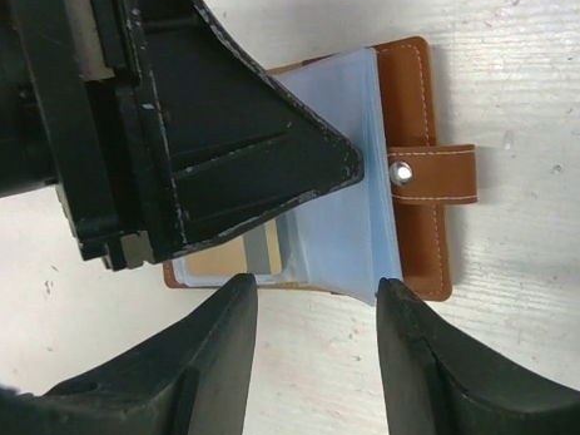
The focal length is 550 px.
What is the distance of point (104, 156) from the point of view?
0.142 metres

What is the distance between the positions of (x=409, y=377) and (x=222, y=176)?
97mm

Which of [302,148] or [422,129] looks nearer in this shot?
[302,148]

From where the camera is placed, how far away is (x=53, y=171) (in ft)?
0.472

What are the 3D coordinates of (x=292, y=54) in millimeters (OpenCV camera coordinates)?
(2, -74, 247)

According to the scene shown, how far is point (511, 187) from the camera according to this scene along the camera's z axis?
0.209m

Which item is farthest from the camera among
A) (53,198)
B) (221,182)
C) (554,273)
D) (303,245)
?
(53,198)

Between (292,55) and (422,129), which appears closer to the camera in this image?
(422,129)

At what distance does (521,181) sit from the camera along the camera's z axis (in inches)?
8.12

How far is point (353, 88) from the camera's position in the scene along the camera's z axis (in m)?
0.206

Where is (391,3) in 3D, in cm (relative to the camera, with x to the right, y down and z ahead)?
(4.2, -8.8, 22.1)

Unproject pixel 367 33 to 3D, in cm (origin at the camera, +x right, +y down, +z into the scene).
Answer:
(3.3, -7.8, 22.8)

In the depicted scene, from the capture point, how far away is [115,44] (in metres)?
0.135

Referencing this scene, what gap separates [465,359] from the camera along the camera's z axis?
8.5cm

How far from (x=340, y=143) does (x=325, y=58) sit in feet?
0.170

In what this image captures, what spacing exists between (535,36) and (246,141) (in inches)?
4.55

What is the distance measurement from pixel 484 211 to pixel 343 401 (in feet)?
0.383

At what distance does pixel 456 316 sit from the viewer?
0.229 metres

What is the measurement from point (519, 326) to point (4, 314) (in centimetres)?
34.5

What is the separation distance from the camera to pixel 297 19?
24.3 centimetres

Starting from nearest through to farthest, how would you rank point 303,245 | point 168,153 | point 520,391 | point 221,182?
point 520,391 < point 168,153 < point 221,182 < point 303,245

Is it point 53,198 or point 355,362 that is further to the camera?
point 53,198
